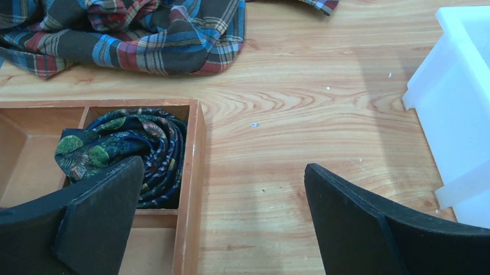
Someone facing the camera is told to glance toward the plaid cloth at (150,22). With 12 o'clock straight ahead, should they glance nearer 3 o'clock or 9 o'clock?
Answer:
3 o'clock
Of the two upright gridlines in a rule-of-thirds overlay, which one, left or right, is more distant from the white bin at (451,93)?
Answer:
left
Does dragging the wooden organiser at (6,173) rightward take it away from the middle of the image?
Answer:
no
